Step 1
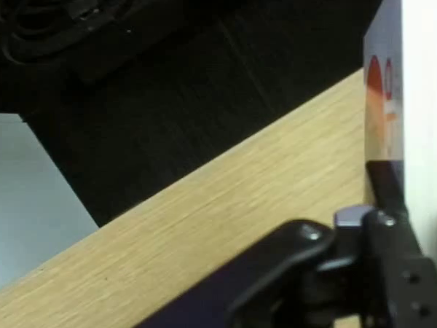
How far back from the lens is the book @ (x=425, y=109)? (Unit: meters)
0.134 metres
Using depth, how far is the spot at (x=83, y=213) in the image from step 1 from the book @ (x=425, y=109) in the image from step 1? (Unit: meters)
1.043 metres
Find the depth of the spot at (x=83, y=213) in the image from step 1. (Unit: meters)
1.124 metres
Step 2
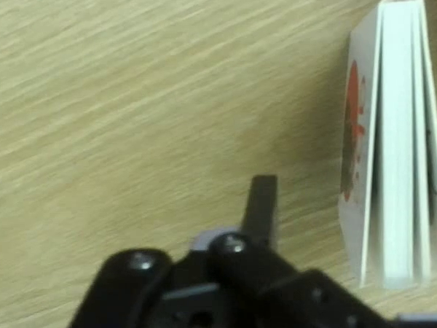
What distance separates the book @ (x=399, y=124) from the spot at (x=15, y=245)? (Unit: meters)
0.210 metres
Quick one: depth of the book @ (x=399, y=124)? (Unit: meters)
0.155 metres
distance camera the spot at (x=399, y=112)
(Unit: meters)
0.155 metres
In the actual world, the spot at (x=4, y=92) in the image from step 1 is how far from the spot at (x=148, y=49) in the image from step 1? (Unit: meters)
0.293 metres
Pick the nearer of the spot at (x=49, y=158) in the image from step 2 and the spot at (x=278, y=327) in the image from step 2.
The spot at (x=278, y=327) in the image from step 2
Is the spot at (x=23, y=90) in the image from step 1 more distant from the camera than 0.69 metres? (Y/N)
Y
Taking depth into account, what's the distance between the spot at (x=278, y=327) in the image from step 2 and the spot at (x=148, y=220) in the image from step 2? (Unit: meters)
0.189 metres
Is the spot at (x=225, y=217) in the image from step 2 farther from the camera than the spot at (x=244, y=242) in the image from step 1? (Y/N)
N
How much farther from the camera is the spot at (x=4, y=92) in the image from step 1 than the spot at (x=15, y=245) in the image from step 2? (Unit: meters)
0.863 metres
